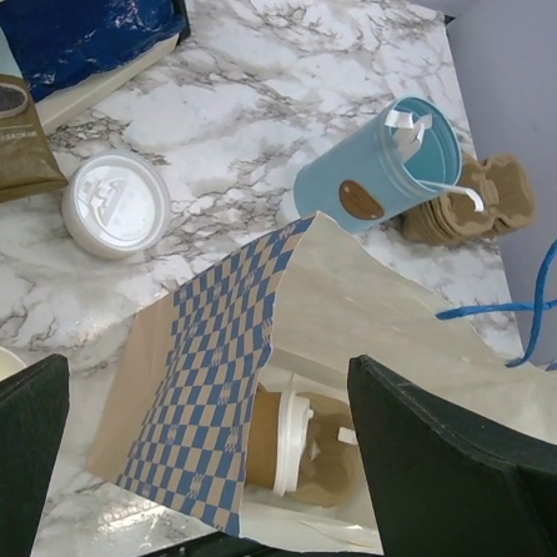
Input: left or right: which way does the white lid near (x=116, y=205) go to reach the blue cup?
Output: Right
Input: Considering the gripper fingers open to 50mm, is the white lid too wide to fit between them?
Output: Yes
